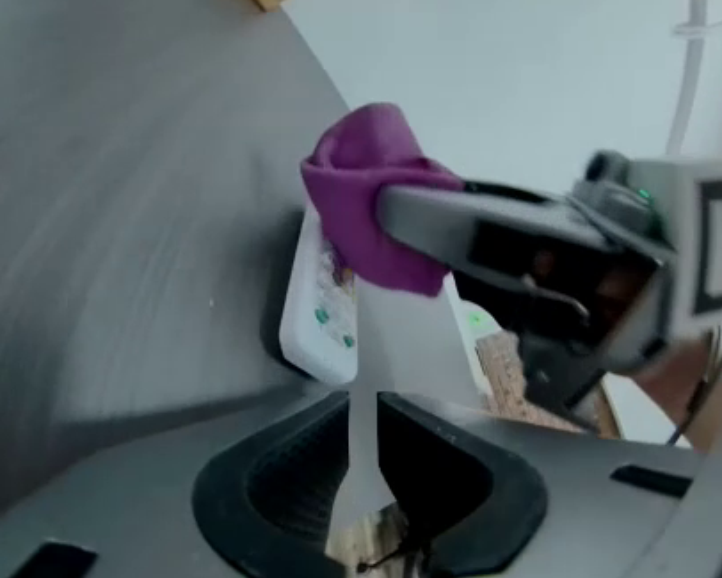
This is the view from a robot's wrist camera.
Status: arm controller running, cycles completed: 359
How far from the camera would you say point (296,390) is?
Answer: 11.7 cm, roughly.
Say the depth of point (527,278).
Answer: Estimated at 9.0 cm.
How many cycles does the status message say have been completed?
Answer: 359 cycles
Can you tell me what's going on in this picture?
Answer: A robot arm holds a purple cloth over a white object with green spots on a grey surface, with black gripper jaws in the foreground.
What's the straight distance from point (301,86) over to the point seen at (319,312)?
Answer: About 34.2 cm, straight-line.
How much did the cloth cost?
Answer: Can't tell from the photo.
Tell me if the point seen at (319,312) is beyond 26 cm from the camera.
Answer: no
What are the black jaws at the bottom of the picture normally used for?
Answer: They are used for gripping and holding objects.
